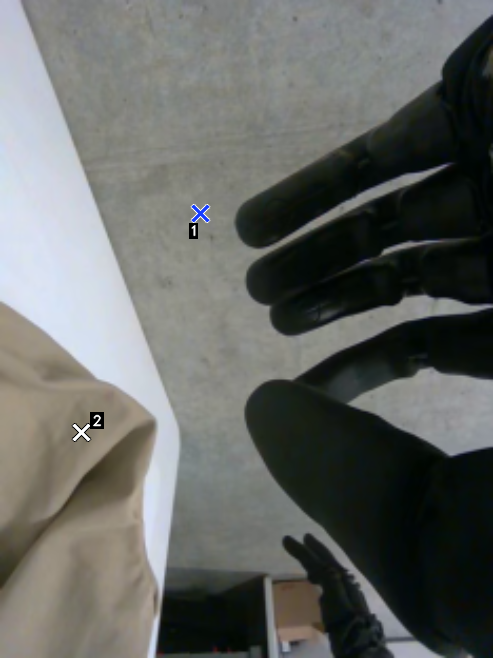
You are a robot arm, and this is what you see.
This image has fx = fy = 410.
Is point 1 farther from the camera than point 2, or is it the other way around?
point 1
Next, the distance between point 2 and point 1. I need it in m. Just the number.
0.451
